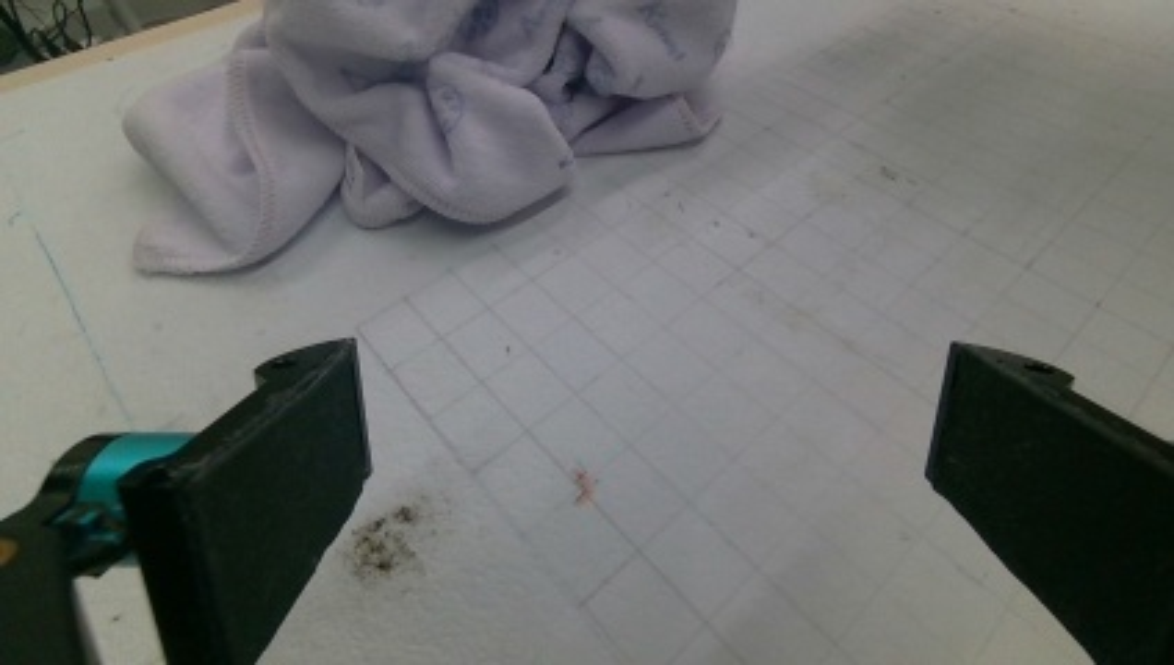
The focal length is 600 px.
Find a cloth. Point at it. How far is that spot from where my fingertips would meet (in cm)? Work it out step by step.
Where the fingertips would meet: at (638, 372), depth: about 11.4 cm
Cloth: at (413, 103), depth: about 21.9 cm
Forward = object depth - fingertip depth = 21.9 - 11.4 = 10.5 cm
Right of the fingertips: about -7.3 cm
Down from the fingertips: about -9.1 cm
Total distance = sqrt(forward^2 + right^2 + down^2) = sqrt(10.5^2 + (-7.3)^2 + (-9.1)^2) = 15.7 cm
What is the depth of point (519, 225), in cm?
23.6
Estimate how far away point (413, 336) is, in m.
0.20
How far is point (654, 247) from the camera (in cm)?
22.8
